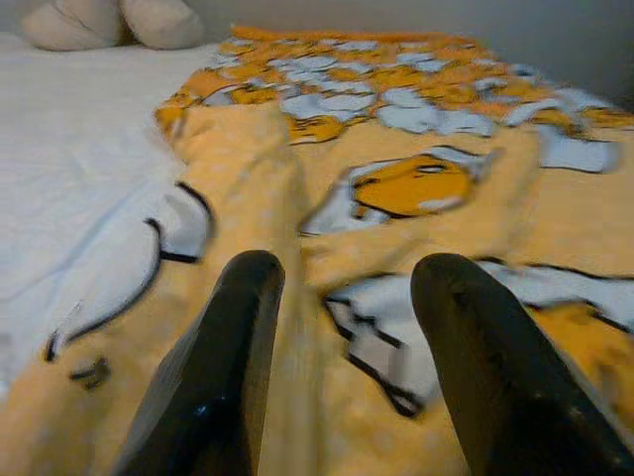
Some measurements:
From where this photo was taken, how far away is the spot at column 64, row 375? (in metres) ~0.252 metres
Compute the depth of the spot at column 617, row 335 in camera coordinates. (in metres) ~0.282 metres
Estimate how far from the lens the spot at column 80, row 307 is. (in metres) ~0.276 metres
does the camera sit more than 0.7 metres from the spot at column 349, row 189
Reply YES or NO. NO
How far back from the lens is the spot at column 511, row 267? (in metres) ~0.324 metres
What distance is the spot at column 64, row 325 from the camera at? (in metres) ~0.273 metres
